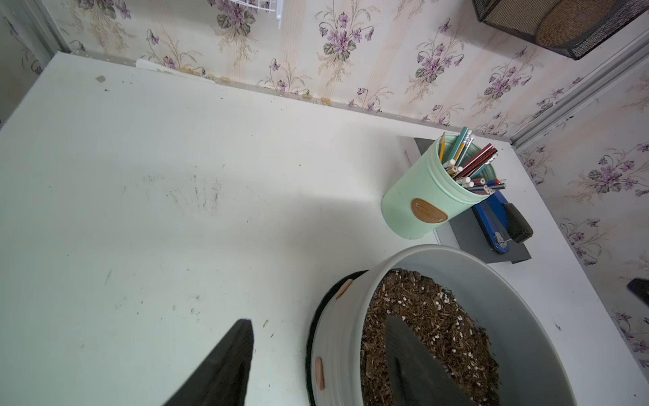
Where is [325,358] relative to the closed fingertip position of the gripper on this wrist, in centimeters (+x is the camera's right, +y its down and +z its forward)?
(0.4, 9.2, 12.4)

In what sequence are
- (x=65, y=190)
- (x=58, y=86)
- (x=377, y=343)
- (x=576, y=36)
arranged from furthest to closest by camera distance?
1. (x=576, y=36)
2. (x=58, y=86)
3. (x=65, y=190)
4. (x=377, y=343)

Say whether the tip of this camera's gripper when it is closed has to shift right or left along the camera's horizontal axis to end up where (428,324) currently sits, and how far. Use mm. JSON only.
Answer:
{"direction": "right", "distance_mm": 121}

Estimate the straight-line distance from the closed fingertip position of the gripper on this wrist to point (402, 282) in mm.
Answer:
205

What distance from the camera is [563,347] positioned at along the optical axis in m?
0.42

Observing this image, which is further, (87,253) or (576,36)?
(576,36)

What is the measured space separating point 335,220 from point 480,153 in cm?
24.4

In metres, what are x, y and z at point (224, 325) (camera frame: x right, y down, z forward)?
(-0.123, 0.150, 0.291)

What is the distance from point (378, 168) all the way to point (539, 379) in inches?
14.40

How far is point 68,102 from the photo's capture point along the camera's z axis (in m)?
0.37

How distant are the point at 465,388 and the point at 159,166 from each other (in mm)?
486

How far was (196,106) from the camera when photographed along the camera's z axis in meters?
0.44

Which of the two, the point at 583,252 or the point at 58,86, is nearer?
the point at 58,86

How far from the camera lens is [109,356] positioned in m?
0.25

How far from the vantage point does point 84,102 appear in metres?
0.38

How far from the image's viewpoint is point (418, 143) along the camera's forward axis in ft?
1.65

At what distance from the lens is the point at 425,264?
0.843ft

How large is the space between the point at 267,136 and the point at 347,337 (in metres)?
0.37

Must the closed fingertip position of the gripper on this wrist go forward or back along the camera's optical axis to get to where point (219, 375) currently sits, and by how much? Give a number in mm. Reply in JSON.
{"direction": "back", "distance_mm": 28}

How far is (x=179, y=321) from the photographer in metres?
0.28

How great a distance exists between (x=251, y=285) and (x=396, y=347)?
0.880ft

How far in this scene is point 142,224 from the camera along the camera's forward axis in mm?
318

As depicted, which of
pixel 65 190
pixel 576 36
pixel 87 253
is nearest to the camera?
pixel 87 253

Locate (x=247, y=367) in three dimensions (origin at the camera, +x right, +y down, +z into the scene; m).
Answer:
(-0.030, 0.064, 0.093)

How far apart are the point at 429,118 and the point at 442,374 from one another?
0.71m

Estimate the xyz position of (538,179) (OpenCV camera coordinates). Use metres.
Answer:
(0.677, -0.061, 0.704)
